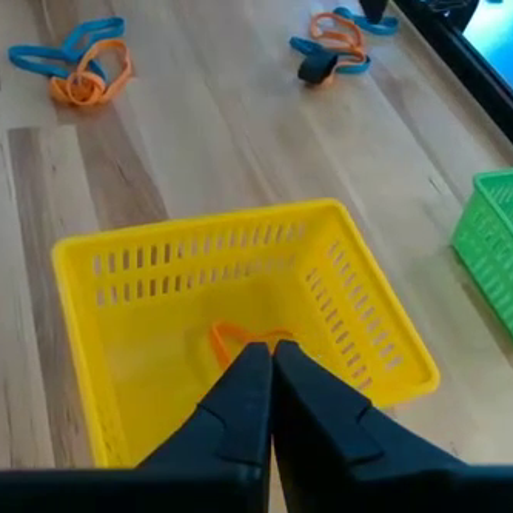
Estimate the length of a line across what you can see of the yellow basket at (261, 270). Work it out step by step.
Physical span: about 15.1 cm
Edge pixels: (72, 357), (392, 291)
Span in pixels = sqrt((392 - 72)^2 + (357 - 291)^2) = 327 px
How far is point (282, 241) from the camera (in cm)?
27.9
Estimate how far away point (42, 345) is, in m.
0.256
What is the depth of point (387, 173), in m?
0.381
